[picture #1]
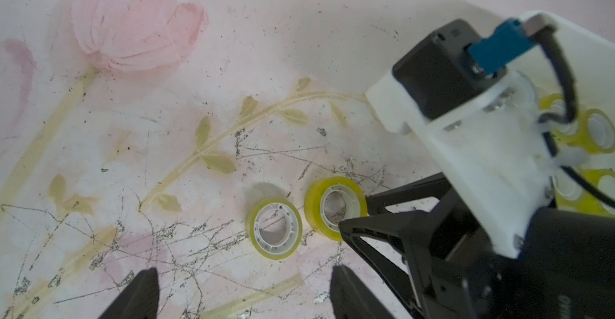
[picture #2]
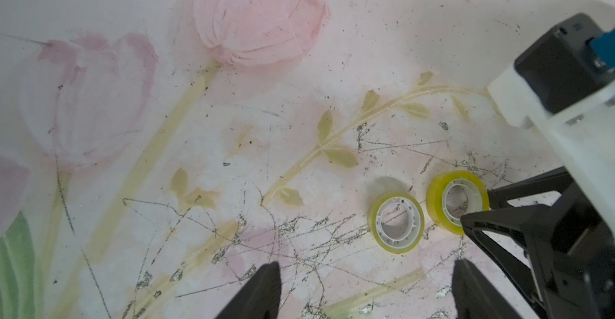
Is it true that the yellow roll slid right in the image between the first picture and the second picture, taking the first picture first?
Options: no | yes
yes

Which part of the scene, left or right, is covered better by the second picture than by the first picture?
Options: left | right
left

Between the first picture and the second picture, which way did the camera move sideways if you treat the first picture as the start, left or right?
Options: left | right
left

